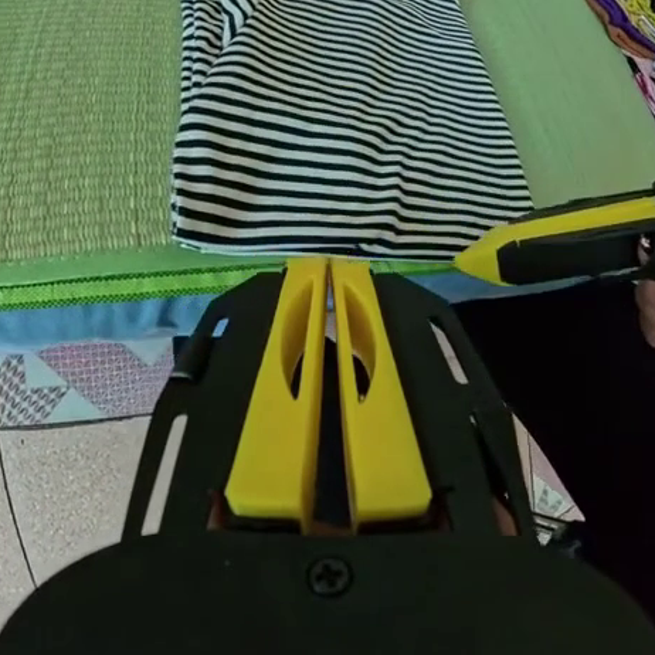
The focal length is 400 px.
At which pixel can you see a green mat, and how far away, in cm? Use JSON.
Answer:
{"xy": [41, 51], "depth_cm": 24.1}

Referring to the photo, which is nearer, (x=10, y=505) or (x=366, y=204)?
(x=366, y=204)

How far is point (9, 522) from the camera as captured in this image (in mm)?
748

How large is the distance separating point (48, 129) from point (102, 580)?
32.9 cm

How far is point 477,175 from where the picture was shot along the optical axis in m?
0.397

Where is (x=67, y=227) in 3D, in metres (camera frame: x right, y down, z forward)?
(-0.187, -0.067, 0.244)

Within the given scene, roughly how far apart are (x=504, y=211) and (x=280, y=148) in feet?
0.846

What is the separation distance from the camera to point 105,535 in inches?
33.10

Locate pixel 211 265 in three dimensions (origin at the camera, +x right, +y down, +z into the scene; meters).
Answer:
(-0.086, -0.045, 0.286)

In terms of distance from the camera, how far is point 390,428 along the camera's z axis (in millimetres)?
77

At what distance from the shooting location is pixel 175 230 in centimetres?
25.0

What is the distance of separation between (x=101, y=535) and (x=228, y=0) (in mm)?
1102

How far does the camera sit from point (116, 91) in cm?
26.9

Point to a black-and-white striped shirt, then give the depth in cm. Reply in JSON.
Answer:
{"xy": [325, 80], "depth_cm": 33.0}

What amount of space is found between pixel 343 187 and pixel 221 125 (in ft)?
0.366

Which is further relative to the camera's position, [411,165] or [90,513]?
[90,513]

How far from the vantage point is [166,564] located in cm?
5.2

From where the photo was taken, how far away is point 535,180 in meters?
0.466

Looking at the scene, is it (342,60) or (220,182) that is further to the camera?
(342,60)
